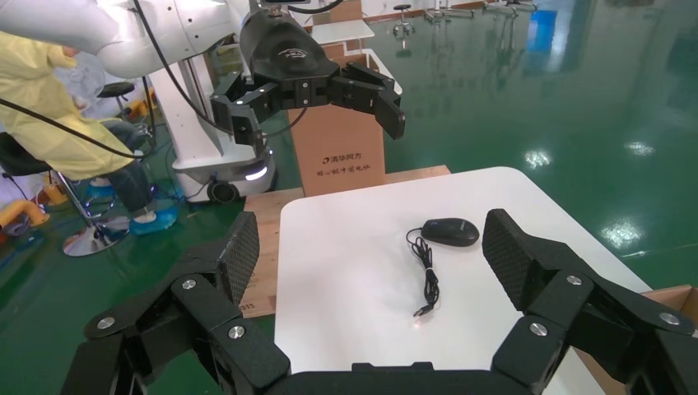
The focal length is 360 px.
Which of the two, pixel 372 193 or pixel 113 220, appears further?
pixel 113 220

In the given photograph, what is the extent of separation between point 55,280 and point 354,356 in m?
2.332

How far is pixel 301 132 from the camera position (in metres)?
1.572

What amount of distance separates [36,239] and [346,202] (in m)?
2.637

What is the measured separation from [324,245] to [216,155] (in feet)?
5.833

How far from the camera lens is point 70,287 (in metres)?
2.003

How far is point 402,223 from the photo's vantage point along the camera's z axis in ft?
2.457

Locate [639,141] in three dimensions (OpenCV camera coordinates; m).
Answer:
(1.935, -0.407, 2.390)

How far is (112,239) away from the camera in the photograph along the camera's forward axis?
229.6 cm

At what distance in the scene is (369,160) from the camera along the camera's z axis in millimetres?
1690

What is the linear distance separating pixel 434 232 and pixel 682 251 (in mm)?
1661

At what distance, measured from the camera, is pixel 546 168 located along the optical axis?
7.362ft

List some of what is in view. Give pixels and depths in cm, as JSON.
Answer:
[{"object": "tall carton", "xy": [338, 148], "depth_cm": 163.7}, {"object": "black mouse", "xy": [449, 232], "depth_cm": 68.2}]

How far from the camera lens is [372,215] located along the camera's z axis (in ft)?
2.560

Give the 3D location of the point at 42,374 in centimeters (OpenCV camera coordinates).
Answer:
(-136.8, 76.4, 157.7)

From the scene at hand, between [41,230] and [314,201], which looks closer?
[314,201]

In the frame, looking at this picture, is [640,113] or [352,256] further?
[640,113]

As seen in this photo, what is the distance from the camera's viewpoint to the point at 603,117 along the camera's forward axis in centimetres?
269.1
